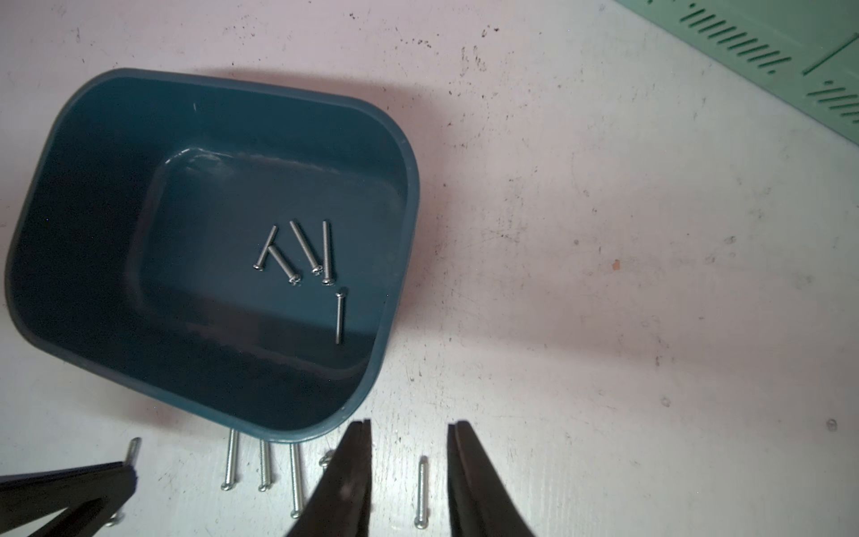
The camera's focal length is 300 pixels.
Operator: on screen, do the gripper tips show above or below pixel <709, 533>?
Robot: Above
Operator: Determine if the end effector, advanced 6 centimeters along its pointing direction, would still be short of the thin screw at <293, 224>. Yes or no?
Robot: Yes
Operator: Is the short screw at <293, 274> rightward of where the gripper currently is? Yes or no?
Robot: No
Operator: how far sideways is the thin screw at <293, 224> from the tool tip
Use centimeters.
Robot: 9.4 left
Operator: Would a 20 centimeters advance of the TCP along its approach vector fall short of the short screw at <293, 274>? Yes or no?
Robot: No
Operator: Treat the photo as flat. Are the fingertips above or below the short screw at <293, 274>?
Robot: Below
